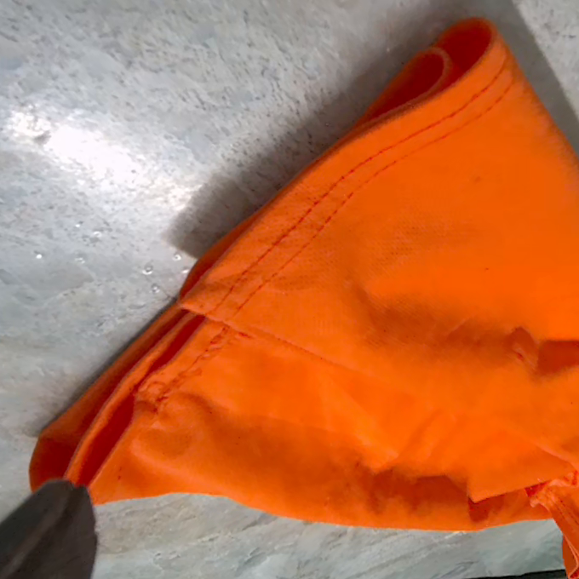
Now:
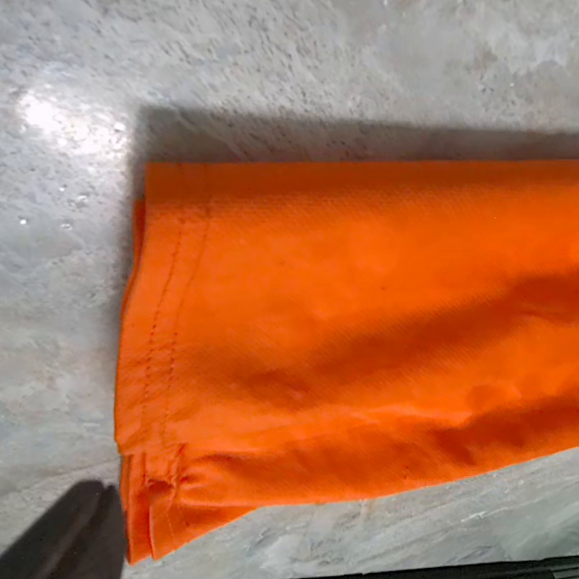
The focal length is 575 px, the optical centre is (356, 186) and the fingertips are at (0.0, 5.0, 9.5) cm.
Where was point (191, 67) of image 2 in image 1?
[205, 113]
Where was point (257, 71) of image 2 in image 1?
[267, 116]
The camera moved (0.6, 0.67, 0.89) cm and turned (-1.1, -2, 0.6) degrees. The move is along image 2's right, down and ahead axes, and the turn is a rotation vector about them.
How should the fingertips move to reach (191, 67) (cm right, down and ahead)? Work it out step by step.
Match in image 1: (205, 113)
Lens distortion: small
Corrected for the turn = (205, 113) rotated by (1.1, 2, -0.6) degrees = (225, 104)
Shift in y = 104 − 67 = 37 px
Pixels from centre = 104 − 186 = -82 px
Depth = (focal length × move down − pixels from centre × move ahead) ÷ shift = (575 × 0.67 − (-82) × 0.89) ÷ 37 = (385.25 − (-72.98)) ÷ 37 = 458.23 ÷ 37 = 12.4 cm
Right of the camera ≈ -3.6 cm
Down from the camera ≈ -2.4 cm
From the fingertips = (right, down, depth) − fingertips = (-3.6, -2.4, 12.4) − (0.0, 5.0, 9.5) = (-3.6, -7.4, 2.9) cm
If I closed now, would that point be between the fingertips? no
